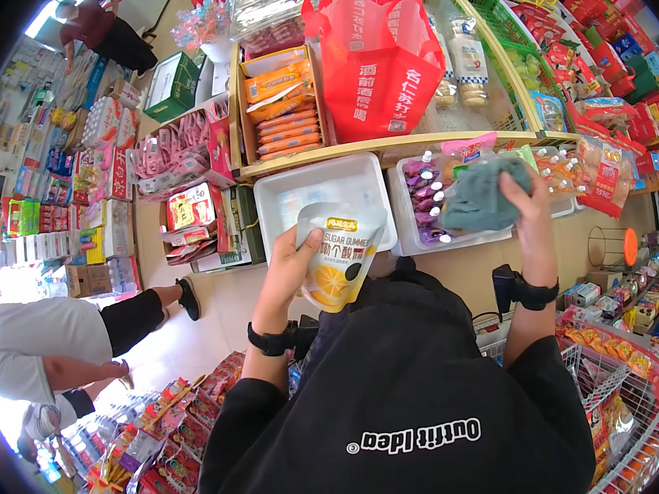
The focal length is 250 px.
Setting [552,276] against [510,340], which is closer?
[552,276]

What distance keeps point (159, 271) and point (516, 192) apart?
1.71 meters

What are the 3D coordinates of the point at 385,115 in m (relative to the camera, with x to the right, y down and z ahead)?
(0.127, -0.308, 0.526)

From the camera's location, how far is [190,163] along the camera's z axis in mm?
453

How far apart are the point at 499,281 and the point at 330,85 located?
501mm

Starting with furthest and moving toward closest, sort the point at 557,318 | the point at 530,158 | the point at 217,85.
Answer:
the point at 557,318
the point at 217,85
the point at 530,158

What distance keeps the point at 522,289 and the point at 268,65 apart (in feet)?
2.46

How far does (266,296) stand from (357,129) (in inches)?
19.13

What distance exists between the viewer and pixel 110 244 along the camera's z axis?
1141mm

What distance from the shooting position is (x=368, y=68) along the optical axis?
1.183 feet

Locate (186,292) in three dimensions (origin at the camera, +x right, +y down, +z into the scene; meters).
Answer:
(-0.856, 0.268, 1.325)

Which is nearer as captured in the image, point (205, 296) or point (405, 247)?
point (405, 247)

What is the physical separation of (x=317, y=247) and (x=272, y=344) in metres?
0.15

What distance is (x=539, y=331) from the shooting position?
246 millimetres

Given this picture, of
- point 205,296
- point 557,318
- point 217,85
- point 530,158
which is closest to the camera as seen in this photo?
point 530,158

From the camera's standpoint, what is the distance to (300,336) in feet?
1.14

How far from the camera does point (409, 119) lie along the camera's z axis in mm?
507

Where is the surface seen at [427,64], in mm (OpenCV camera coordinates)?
(158, -303, 316)

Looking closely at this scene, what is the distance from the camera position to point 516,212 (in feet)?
0.76

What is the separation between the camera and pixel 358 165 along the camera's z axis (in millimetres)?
607

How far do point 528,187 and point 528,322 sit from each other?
19.1 centimetres

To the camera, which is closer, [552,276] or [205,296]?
[552,276]

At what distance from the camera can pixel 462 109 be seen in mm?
654
